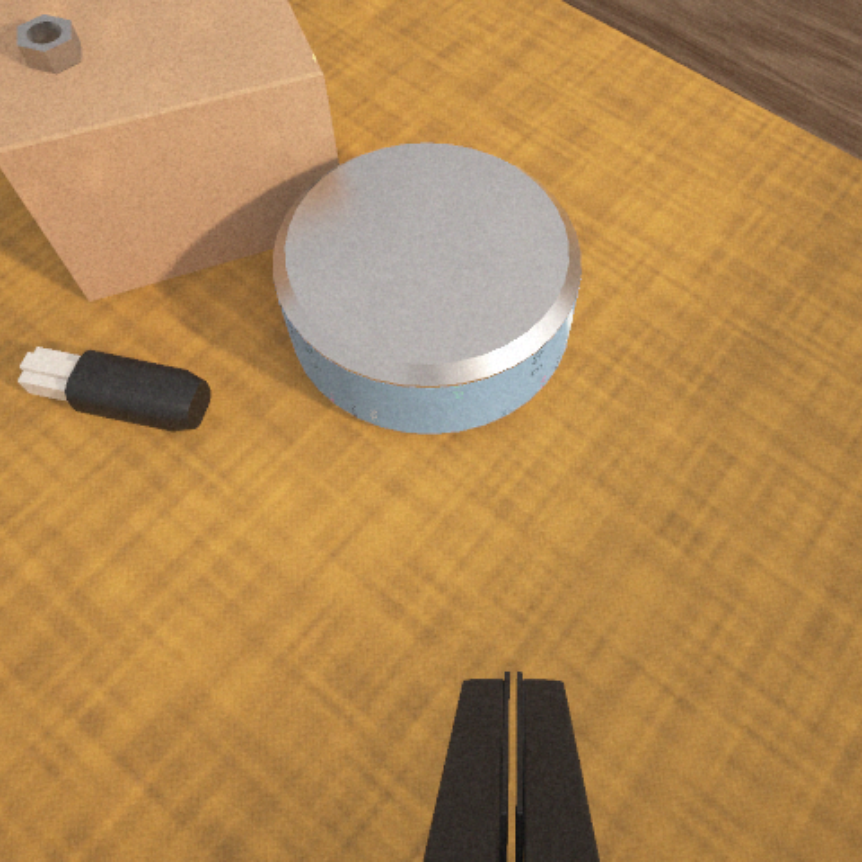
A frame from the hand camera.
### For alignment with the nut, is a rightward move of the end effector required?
no

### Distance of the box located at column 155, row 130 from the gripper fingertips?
about 0.178 m

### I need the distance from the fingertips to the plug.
about 0.163 m

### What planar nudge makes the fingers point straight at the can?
0.023 m to the left, 0.034 m up

